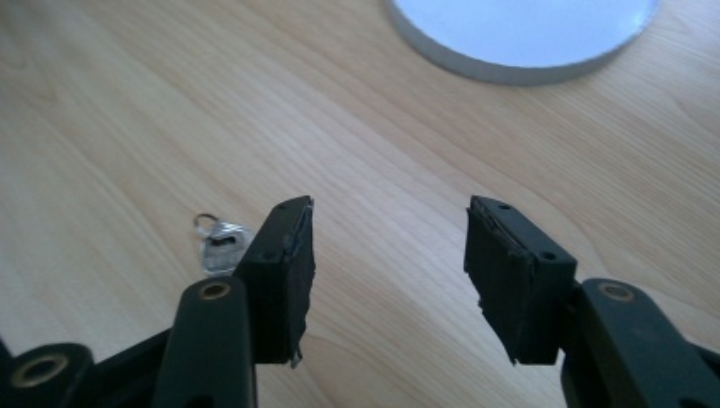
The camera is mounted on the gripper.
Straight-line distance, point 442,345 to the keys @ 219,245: 12.2 centimeters.
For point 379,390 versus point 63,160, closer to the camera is point 379,390.
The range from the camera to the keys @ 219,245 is 19.2 centimeters.
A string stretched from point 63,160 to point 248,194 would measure 11.8 centimeters.
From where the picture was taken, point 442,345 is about 17.2 centimeters away.
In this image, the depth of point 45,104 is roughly 23.3 centimeters.
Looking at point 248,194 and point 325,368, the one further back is point 248,194.
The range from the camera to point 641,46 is 22.0 centimeters.
